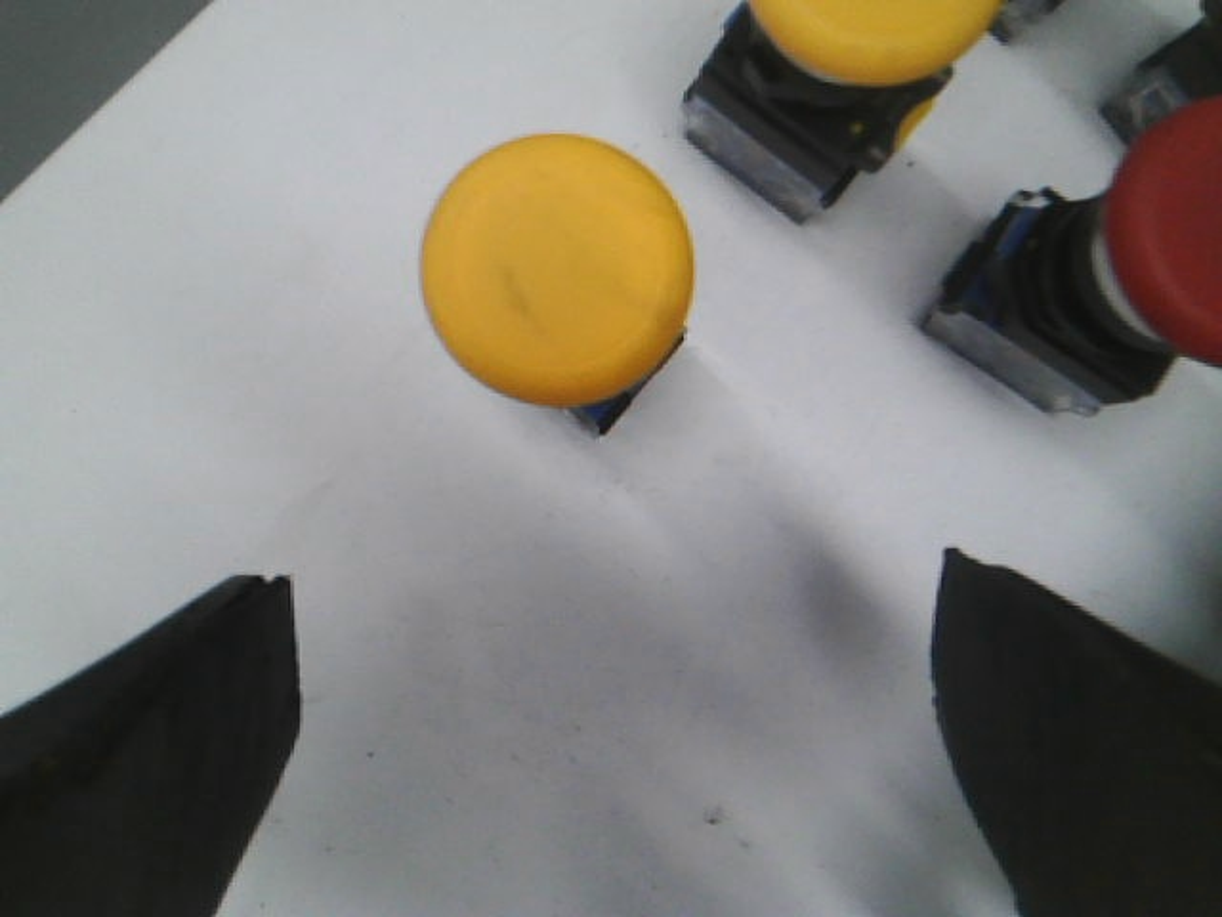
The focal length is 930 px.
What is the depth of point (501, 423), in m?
0.20
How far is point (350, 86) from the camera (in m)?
0.20
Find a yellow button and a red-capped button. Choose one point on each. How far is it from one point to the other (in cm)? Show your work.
Yellow button: at (558, 266), depth ≈ 12.7 cm
Red-capped button: at (1165, 199), depth ≈ 12.7 cm
Difference in the image plane ≈ 8.2 cm
Depth difference = 12.7 − 12.7 = 0.0 cm
Straight-line distance = √(difference in the image plane² + depth difference²) = √(8.2² + 0.0²) = 8.2 cm
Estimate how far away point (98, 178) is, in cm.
20.3
